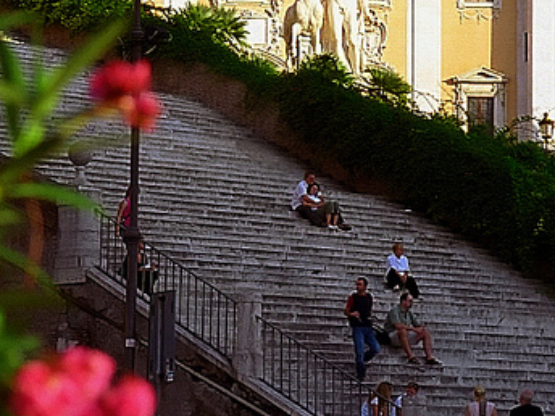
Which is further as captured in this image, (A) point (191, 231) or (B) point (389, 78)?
(B) point (389, 78)

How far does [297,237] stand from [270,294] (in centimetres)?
388

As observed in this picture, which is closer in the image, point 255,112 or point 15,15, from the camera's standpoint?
point 15,15

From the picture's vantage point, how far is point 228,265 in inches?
1006

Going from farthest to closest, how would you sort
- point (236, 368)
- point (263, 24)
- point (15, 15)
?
point (263, 24) > point (236, 368) > point (15, 15)

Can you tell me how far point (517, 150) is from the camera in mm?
33685

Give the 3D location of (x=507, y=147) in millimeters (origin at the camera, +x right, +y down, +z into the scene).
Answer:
(4339, -1143, 33868)

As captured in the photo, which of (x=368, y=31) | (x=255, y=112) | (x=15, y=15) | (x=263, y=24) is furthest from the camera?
(x=263, y=24)

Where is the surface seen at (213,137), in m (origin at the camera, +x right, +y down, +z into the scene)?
(-1.25, -1.37, 35.02)

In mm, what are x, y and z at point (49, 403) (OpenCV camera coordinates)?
(-322, 277, 2527)

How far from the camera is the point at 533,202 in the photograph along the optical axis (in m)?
30.5

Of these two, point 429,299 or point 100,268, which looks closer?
point 100,268

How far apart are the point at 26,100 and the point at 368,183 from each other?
31.6m

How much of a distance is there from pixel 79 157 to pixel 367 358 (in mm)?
4346

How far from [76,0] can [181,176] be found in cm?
1216

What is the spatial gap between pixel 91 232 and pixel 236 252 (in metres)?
4.17

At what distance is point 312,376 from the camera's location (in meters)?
21.2

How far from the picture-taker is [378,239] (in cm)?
2934

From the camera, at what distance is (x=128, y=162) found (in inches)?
1162

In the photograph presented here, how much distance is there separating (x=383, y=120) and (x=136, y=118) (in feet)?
104

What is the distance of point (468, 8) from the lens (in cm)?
7180

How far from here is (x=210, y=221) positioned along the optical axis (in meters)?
27.8

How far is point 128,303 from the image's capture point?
17680mm
